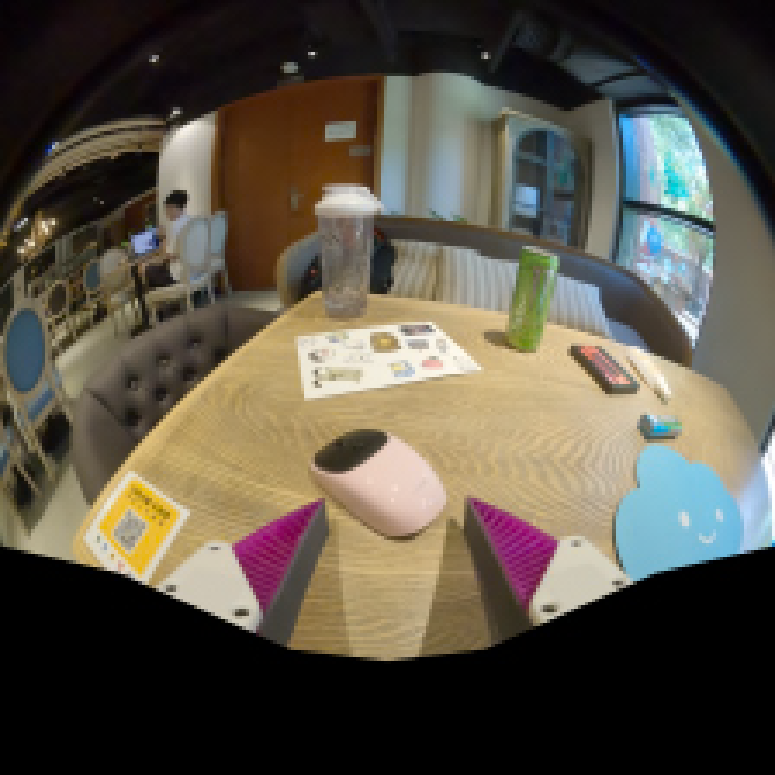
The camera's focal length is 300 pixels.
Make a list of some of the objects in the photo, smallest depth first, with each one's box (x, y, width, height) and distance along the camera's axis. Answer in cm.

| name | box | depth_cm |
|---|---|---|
| pink computer mouse | [311, 429, 135, 107] | 20.0 |
| black and red box | [571, 346, 69, 48] | 35.3 |
| green can | [505, 246, 55, 107] | 35.5 |
| white sticker sheet | [298, 322, 183, 79] | 37.9 |
| clear plastic bottle | [315, 183, 69, 135] | 38.2 |
| striped cushion | [436, 246, 176, 93] | 112.1 |
| striped cushion | [391, 239, 48, 62] | 126.7 |
| white chair | [145, 218, 70, 107] | 188.2 |
| white chair | [211, 211, 21, 83] | 232.9 |

